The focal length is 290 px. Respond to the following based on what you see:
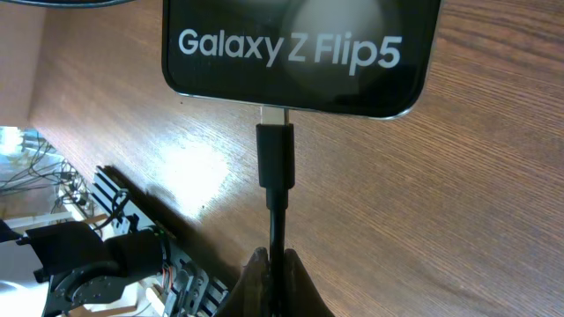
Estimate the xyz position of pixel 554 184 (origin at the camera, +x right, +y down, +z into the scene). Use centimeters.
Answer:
(20.2, 2.0, 20.8)

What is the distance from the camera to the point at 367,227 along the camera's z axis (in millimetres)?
277

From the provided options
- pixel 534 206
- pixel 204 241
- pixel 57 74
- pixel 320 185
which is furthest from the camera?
pixel 57 74

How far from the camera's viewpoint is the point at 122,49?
48.1 centimetres

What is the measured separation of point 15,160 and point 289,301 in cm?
277.2

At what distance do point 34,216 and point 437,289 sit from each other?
293.3 cm

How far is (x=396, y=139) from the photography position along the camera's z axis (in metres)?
0.263

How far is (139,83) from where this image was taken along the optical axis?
1.497 feet

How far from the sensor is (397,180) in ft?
0.863

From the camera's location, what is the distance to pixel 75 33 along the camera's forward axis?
0.559 meters

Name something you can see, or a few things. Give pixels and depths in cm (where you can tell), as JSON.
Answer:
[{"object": "connector", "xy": [275, 158], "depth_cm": 8.5}, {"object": "thin black charger cable", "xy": [275, 224]}]

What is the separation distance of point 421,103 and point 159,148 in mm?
358

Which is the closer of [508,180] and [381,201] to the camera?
[508,180]

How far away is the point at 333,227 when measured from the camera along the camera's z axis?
0.965 ft

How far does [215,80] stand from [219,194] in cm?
30.8

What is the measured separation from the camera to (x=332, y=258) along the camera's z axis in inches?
11.62

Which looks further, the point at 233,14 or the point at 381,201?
the point at 381,201

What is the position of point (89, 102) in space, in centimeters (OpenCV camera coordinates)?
(-35.8, -10.4, 53.5)
